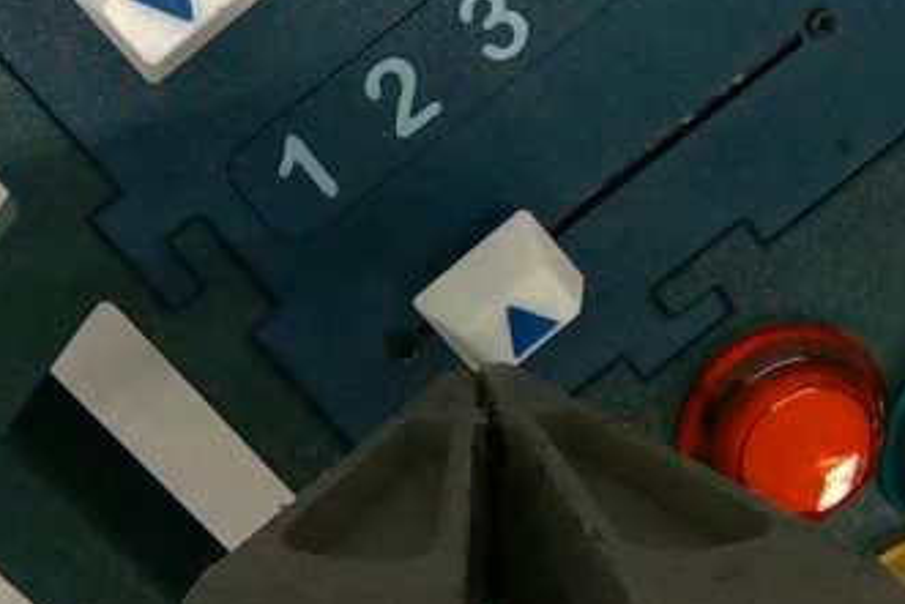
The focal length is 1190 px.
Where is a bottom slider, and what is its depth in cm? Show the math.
Position in the image: (501, 291)
Opposite edges: (448, 346), (561, 251)
Span in pixels = sqrt((561 - 448)**2 + (346 - 251)**2) = 148 px
Real span ~ 1.9 cm
Distance = focal length * real span / span in pixels = 1190 * 1.9 / 148 = 15.3 cm
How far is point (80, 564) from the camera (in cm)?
15.9
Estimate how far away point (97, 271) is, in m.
0.148
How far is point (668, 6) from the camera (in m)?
0.153
